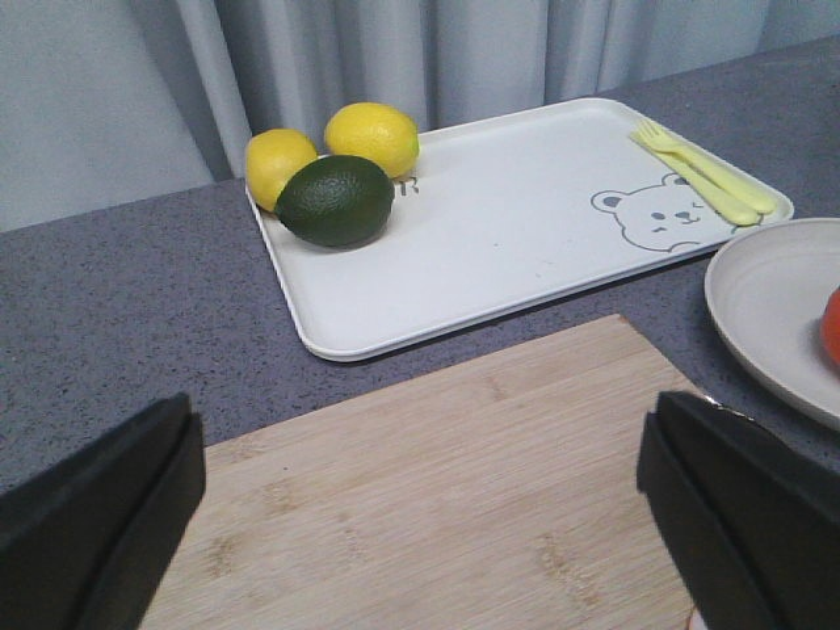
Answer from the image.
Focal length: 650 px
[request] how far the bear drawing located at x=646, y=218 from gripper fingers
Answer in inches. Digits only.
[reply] 16.8
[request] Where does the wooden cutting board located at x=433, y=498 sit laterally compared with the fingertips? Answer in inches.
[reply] right by 0.3
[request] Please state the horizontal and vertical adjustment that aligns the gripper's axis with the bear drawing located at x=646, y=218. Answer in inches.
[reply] right by 7.0 and down by 2.0
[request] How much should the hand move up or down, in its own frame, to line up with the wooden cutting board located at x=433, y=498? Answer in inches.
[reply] down by 4.8
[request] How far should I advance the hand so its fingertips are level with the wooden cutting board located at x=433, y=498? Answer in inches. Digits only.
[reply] 5.8
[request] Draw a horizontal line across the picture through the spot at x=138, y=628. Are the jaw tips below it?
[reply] no
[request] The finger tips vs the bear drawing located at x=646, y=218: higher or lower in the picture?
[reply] lower
